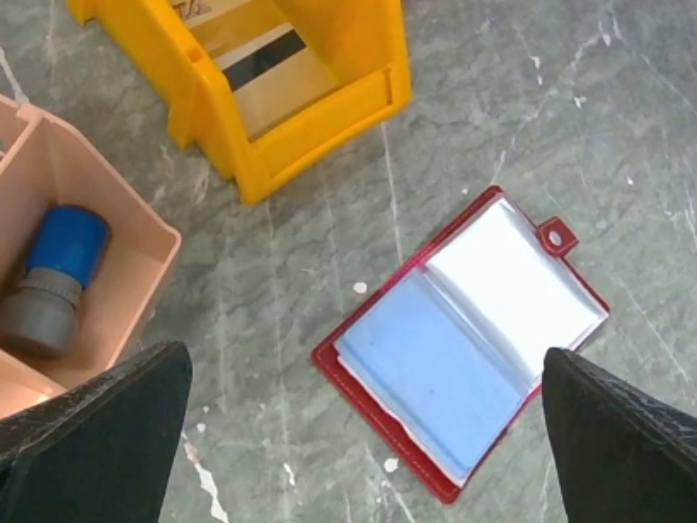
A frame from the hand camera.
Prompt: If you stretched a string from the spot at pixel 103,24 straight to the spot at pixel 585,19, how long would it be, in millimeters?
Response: Estimated: 347 mm.

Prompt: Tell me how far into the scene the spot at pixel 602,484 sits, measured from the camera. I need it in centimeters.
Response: About 11.7 cm.

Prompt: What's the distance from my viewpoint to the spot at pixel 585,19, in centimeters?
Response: Depth: 50.5 cm.

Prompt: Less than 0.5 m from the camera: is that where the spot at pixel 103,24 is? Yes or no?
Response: yes

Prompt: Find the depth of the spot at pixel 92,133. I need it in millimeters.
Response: It's 350 mm away.

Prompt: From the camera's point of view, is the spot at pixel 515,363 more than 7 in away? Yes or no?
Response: yes

